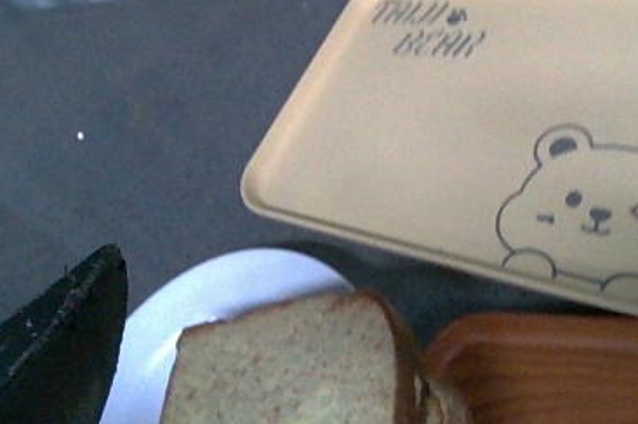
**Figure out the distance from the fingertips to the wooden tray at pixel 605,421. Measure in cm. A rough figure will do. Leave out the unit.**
23

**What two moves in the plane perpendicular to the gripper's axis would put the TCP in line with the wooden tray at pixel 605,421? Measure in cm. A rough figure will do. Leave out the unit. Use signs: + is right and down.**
(10, 18)

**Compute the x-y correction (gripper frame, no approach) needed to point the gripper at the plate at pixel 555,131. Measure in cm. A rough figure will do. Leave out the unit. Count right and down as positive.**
(10, 14)

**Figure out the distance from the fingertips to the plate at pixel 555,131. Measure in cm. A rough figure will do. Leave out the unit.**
31

